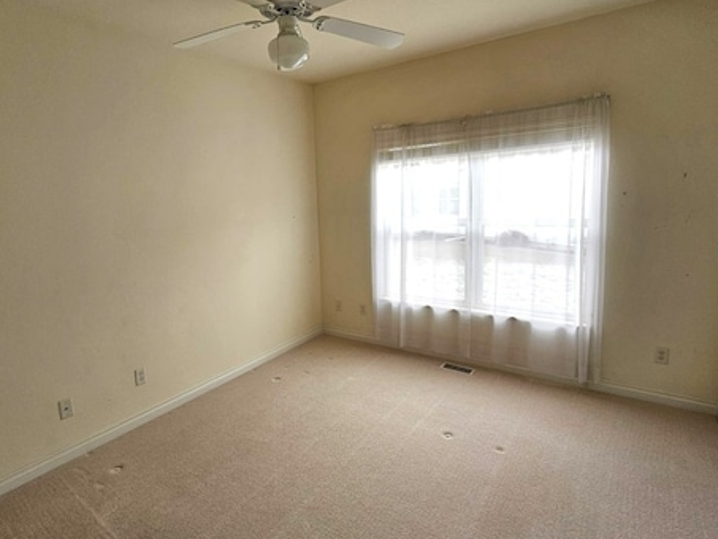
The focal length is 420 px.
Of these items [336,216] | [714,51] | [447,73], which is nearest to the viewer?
[714,51]

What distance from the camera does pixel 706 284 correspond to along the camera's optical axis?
2.81m

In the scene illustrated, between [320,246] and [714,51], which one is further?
[320,246]

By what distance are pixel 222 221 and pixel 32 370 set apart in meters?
1.60

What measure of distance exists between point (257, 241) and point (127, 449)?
1823mm

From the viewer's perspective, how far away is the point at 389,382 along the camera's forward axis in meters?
3.35

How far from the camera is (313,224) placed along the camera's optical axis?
13.7 feet

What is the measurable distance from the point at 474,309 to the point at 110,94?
3.07 meters

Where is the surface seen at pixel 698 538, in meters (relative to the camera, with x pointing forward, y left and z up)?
(1.92, -1.38, -1.10)

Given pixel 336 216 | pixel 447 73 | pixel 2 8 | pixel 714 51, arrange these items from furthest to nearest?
1. pixel 336 216
2. pixel 447 73
3. pixel 714 51
4. pixel 2 8

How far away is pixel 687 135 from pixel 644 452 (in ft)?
6.16

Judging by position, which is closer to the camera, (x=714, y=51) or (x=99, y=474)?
(x=99, y=474)

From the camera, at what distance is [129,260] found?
8.37 ft

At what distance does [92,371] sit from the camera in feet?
7.87

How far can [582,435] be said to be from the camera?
2686 mm

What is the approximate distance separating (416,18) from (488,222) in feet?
5.12

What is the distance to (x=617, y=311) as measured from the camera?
3.07 meters

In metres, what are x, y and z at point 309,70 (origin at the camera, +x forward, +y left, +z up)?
(3.57, 0.45, 1.74)

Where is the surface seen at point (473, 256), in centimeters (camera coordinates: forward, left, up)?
(348, -89, 12)

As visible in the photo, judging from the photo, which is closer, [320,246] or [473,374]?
[473,374]

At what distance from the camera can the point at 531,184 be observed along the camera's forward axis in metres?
3.17

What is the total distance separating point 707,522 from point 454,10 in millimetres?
2869

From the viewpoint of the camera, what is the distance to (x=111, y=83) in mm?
2371
